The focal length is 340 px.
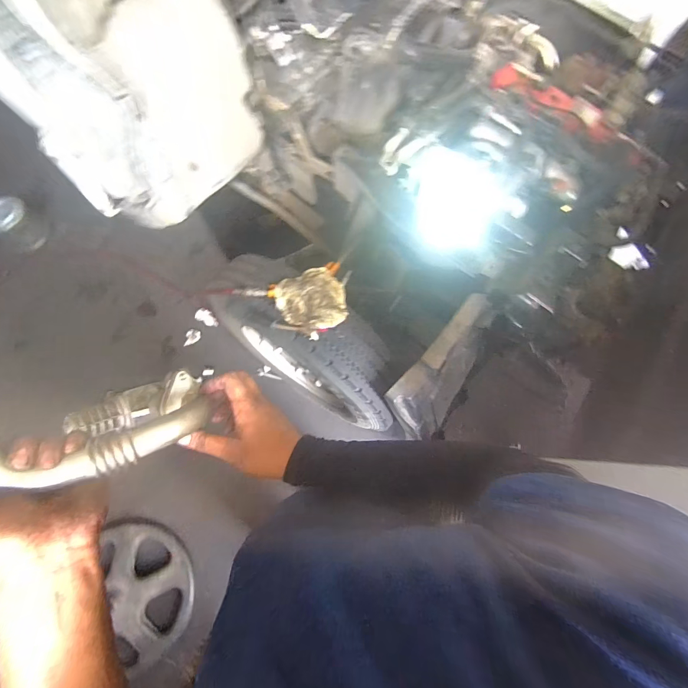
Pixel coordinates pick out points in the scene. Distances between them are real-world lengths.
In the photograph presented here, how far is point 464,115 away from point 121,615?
1.823 metres

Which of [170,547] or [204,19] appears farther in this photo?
[170,547]

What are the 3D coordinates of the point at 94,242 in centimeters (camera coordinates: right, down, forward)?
(-111.5, -45.4, 153.9)

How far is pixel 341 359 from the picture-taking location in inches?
33.80

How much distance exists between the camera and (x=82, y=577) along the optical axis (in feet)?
0.953

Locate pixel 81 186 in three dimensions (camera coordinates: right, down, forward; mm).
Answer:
(-834, -499, 1094)

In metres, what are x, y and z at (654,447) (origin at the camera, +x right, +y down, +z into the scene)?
(0.721, 0.241, 0.802)

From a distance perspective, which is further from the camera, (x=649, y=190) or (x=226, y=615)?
(x=649, y=190)

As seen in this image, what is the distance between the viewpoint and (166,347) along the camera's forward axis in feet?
4.885

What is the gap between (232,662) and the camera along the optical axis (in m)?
0.382

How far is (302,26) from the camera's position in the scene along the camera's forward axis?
1203 mm

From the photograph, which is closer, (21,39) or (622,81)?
(21,39)

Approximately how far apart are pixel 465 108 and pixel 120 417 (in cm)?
99.0

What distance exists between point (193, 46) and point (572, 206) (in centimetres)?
94.5

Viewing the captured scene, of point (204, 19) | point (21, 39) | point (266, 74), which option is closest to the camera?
point (21, 39)

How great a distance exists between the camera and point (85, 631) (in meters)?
0.288

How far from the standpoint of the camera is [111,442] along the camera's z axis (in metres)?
0.333

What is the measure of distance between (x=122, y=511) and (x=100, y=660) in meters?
1.276

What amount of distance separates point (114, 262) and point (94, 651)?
5.443 ft

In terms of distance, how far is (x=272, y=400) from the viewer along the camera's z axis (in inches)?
59.18

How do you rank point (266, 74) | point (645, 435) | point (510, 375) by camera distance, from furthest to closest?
1. point (510, 375)
2. point (266, 74)
3. point (645, 435)

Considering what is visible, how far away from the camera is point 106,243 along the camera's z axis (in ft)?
5.110

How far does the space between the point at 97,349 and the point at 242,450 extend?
4.970 ft
